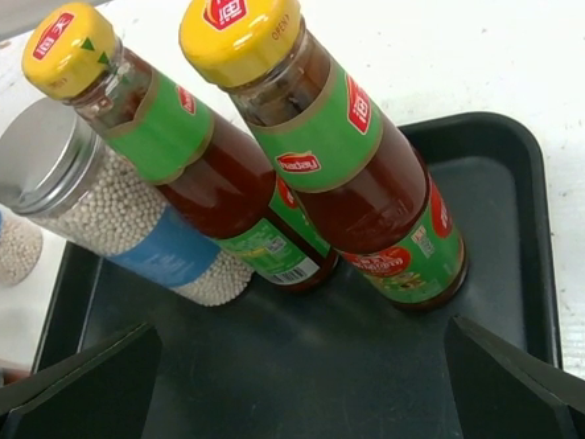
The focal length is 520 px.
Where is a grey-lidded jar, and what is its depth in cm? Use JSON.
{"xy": [56, 175], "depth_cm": 22.0}
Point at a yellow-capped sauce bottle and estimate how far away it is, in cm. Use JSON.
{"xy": [366, 192], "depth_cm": 18.4}
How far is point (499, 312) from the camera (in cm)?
26.4
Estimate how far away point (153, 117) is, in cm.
19.5
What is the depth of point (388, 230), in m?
0.204
